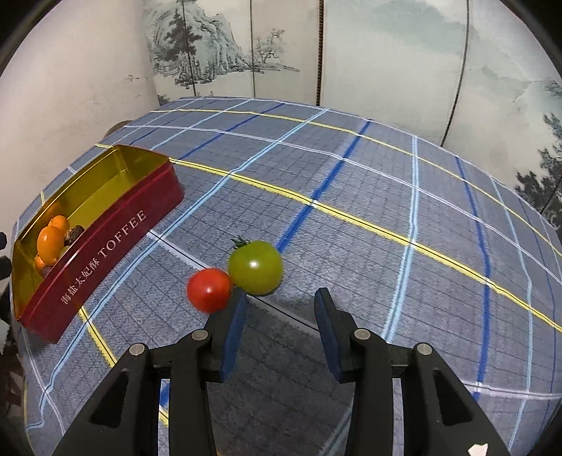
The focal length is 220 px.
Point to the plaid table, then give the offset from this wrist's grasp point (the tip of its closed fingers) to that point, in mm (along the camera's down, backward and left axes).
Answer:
[386,196], offset (-83, -89, -120)

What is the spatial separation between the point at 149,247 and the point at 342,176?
22.3 cm

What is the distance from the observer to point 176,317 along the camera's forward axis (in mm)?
135

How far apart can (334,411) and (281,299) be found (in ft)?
0.28

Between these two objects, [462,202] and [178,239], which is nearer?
[178,239]

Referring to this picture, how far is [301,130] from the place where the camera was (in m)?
0.33

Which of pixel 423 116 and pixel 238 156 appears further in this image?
pixel 423 116

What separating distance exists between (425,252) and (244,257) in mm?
163

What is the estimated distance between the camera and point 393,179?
24.2 cm

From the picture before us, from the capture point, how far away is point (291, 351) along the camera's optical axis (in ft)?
0.40

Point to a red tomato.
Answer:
(209, 289)

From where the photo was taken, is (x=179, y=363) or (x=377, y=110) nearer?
(x=179, y=363)

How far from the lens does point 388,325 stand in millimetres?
130

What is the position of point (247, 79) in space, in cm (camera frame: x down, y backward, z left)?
(-87.0, -93.5, 17.4)

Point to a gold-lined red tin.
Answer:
[105,242]

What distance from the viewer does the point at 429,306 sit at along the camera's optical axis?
0.443 ft

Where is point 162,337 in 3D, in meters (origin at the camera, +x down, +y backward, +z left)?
(0.070, -0.124, 0.082)

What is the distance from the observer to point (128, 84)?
1.05 m

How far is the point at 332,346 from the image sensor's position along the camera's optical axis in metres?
0.07

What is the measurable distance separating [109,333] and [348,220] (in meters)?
0.23

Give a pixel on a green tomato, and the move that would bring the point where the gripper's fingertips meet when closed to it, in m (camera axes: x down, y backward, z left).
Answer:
(255,267), offset (-0.019, 0.001, 0.015)
